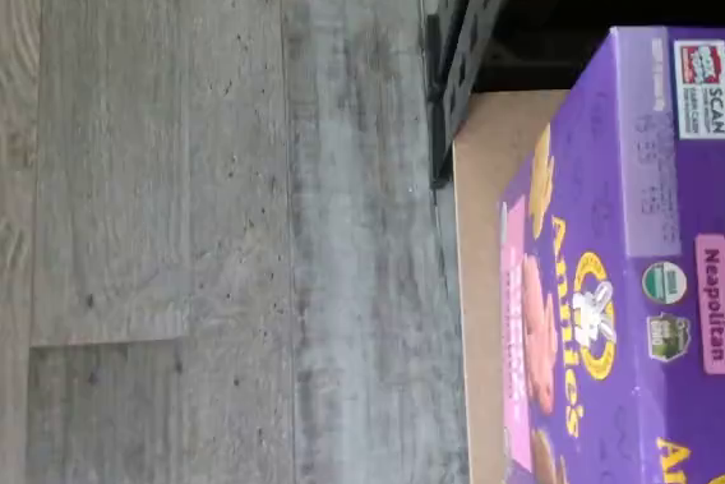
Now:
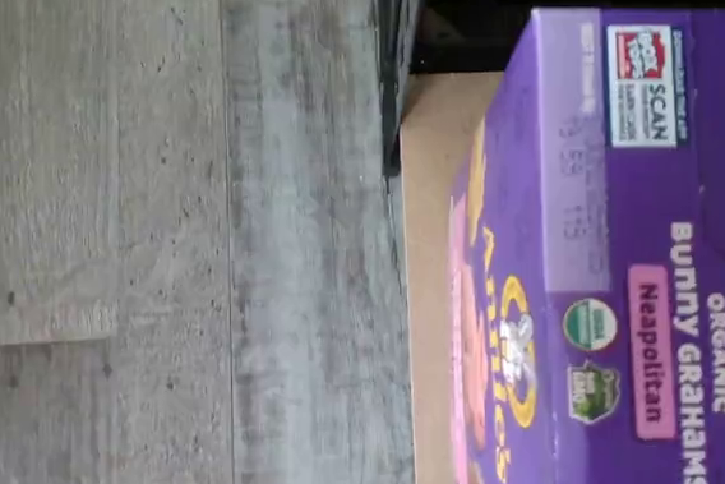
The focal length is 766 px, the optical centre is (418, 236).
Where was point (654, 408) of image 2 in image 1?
[718, 349]
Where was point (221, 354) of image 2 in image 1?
[283, 353]
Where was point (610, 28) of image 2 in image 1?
[676, 43]
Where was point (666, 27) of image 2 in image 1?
[722, 42]
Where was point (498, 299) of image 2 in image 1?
[571, 276]
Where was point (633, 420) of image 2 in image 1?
[702, 359]
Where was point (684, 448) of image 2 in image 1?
out of view
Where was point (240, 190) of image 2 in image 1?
[300, 202]
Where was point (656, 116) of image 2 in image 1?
[715, 114]
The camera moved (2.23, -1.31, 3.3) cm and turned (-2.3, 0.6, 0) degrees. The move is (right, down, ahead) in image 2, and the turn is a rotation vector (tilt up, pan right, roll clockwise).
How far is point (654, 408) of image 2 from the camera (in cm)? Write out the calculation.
Same point in image 1: (718, 349)
Lens distortion: small
Corrected for the turn = (718, 349) rotated by (2.3, -0.6, 0) degrees = (707, 317)
Disparity in y = 317 - 408 = -91 px
Pixels from centre = 317 - 236 = 81 px
Depth = (focal length · move down - pixels from centre · move ahead) / disparity = (766 · (-1.31) - 81 · 3.3) / (-91) = (-1003.46 - 267.3) / (-91) = -1270.76 / (-91) = 14.0 cm
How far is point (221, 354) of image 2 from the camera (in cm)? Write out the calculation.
Same point in image 1: (283, 353)
Lens distortion: small
Corrected for the turn = (283, 353) rotated by (2.3, -0.6, 0) degrees = (275, 322)
Disparity in x = 275 - 221 = 54 px
Pixels from centre = 275 - 418 = -143 px
Depth = (focal length · move right - pixels from centre · move ahead) / disparity = (766 · 2.23 - (-143) · 3.3) / 54 = (1708.18 - (-471.9)) / 54 = 2180.08 / 54 = 40.4 cm
